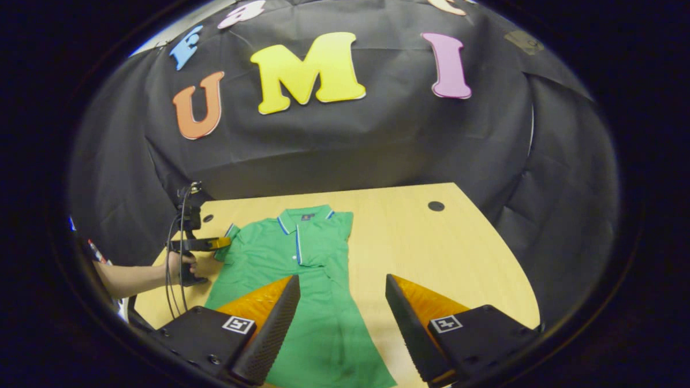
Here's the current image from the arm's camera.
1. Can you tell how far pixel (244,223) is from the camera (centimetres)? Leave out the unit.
53.8
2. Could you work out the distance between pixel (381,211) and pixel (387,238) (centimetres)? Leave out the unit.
12.6
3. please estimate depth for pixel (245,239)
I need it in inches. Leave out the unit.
18.5
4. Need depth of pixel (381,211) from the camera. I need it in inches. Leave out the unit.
21.5
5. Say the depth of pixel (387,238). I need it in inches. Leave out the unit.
17.2
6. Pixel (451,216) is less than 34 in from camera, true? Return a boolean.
True
